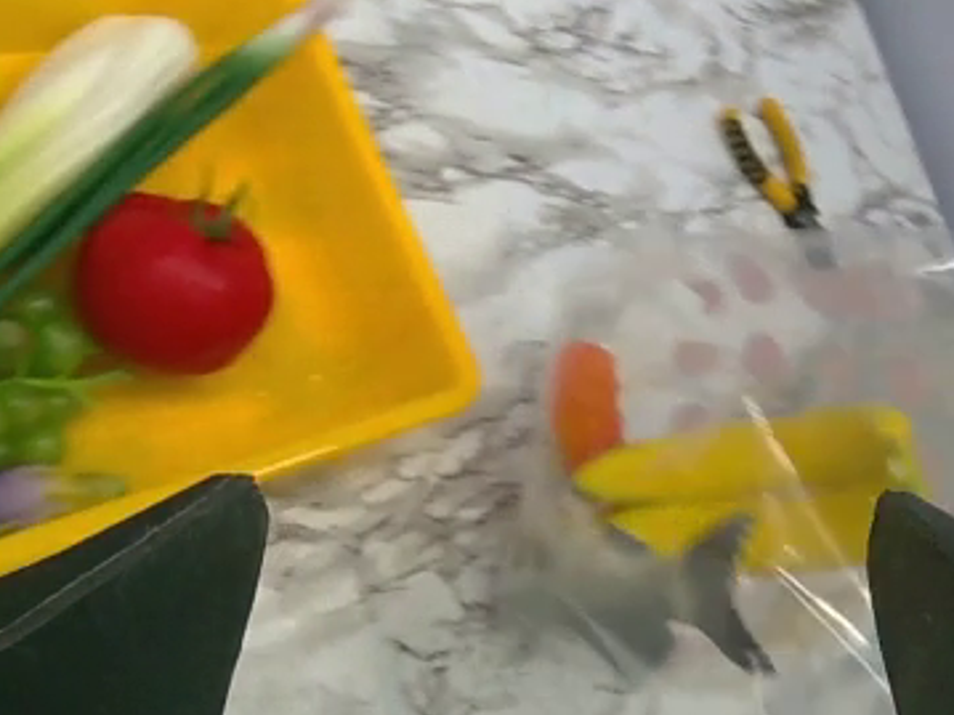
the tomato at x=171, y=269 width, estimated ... 75 mm
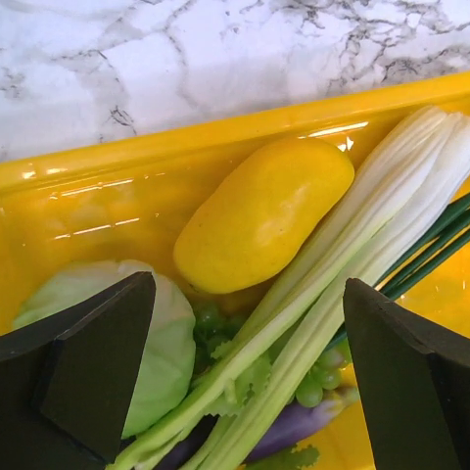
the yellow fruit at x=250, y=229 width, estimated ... 57 mm
